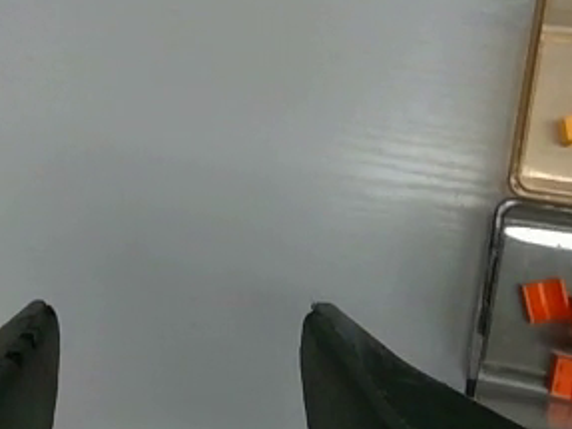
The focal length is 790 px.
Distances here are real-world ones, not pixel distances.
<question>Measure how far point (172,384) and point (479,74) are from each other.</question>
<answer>The vector from point (172,384) to point (479,74) has a length of 194 mm.</answer>
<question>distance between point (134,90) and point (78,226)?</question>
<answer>A straight line from point (134,90) to point (78,226) would be 71 mm long.</answer>
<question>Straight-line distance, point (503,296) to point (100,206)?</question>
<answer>distance from point (503,296) to point (100,206) is roughly 185 mm</answer>
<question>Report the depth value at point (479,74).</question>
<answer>The depth of point (479,74) is 344 mm.</answer>
